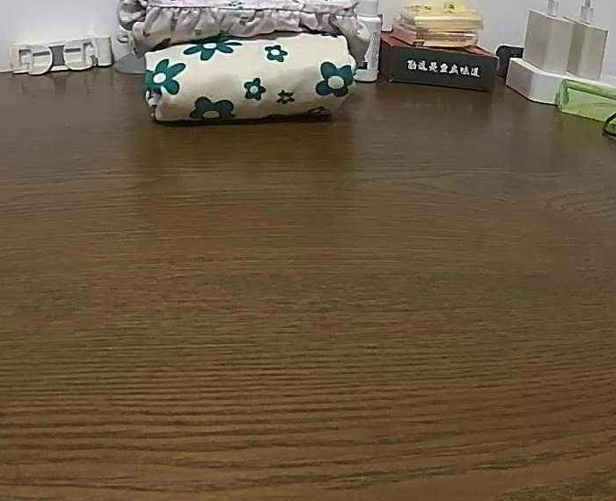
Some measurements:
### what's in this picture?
a mostly empty brown wooden table with a few things along the back by a white wall, including a flower-patterned cloth bundle, a dark box with chinese writing and some white plug-like blocks.

### which is nearer, the point at (555,69) or the point at (219,322)
The point at (219,322).

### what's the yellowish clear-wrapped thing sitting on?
the dark box with writing

### Checking: how far is the brown wooden table at (233,307) from my camera right now (cm)?
24.4 cm.

### Distance of the dark box at (439,66) from the lens (cm)?
59.2 cm.

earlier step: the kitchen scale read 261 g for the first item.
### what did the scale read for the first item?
it read 261 g.

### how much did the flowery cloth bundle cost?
the photo doesn't show what it cost, so i can't tell.

